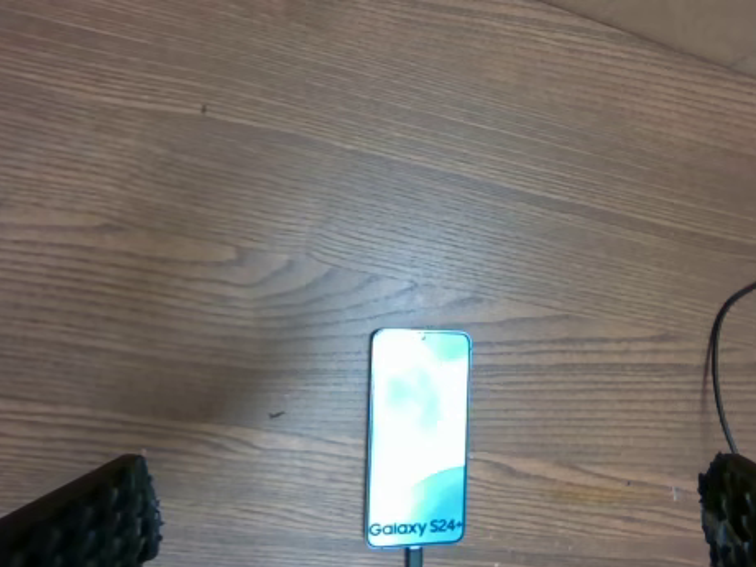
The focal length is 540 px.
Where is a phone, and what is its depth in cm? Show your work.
Position in the image: (419, 359)
Endpoints: (415, 546), (421, 330)
Span in the image = √((421 - 415)² + (546 - 330)²) = 216 px
True span ≈ 15.6 cm
Depth = focal length · true span / span in the image = 540 · 15.6 / 216 = 39.0 cm
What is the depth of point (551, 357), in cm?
43.1
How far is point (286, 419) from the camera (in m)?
0.375
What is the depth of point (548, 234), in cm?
43.5
